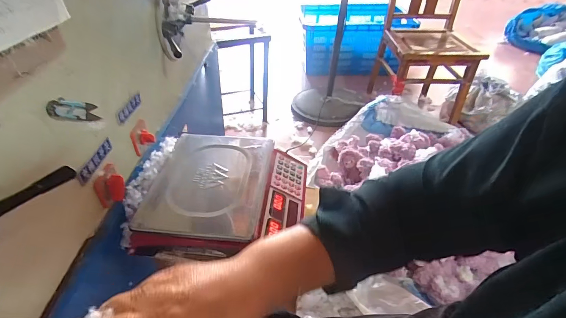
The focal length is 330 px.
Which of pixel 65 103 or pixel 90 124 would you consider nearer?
pixel 65 103

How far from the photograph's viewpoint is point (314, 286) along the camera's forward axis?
0.301 meters

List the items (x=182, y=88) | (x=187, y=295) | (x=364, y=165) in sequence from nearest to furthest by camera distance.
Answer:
(x=187, y=295) < (x=182, y=88) < (x=364, y=165)

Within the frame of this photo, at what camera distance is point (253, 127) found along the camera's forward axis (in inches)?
70.28

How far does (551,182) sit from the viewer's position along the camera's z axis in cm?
20.5

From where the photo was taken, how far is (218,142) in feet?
2.501

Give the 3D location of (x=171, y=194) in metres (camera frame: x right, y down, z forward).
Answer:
(-0.217, 0.069, 0.629)

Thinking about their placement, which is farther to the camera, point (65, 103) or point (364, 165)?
point (364, 165)

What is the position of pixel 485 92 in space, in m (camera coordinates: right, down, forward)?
(1.060, -0.347, 1.783)

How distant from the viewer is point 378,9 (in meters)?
2.429

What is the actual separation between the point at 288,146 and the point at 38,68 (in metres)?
1.345

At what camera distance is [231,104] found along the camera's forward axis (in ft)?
6.364

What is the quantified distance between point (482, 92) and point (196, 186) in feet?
5.708

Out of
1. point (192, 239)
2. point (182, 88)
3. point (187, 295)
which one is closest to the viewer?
point (187, 295)

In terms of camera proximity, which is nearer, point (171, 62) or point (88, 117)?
point (88, 117)

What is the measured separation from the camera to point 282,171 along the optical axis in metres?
0.749

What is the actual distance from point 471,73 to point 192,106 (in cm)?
140.5

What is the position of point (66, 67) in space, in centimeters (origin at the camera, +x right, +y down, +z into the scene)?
(-30.8, -13.0, 45.7)

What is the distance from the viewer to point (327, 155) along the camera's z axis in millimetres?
1548

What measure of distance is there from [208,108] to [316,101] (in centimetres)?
63.3

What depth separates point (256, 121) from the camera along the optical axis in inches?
72.07

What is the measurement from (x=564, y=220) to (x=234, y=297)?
0.708 ft

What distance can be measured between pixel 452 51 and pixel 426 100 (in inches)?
18.25
